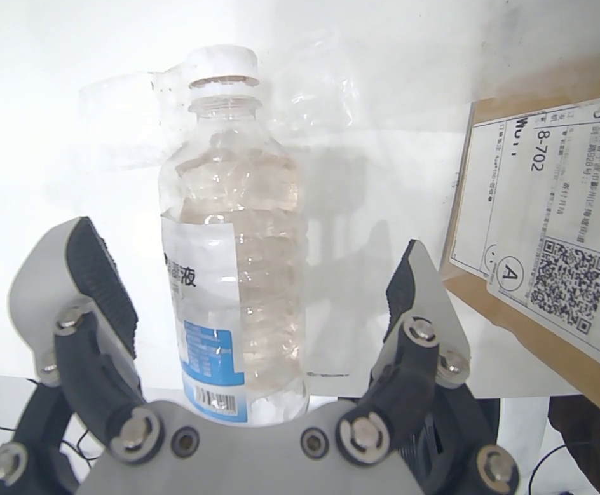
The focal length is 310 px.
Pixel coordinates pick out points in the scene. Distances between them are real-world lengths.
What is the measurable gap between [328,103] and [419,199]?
0.246 feet

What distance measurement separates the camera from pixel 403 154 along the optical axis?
0.172 metres

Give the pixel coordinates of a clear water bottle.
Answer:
(231,244)

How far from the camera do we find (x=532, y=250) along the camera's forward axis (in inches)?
5.29

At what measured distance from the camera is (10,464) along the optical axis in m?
0.053

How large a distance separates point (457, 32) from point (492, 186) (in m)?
0.081

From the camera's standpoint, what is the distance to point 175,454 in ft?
0.181

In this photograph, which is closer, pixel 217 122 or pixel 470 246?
pixel 217 122

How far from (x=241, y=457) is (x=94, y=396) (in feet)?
0.122

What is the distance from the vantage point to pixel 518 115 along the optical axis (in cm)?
14.2

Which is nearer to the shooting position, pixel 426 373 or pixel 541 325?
pixel 426 373

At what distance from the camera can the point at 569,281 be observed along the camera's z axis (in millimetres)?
118

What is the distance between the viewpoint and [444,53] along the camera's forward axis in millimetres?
158

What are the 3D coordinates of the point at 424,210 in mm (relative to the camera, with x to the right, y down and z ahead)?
(71, -22, 184)

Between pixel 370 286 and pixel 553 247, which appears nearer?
pixel 553 247

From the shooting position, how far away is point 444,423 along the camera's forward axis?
0.269 feet

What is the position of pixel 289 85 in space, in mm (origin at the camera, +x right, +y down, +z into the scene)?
(-5, -84, 153)
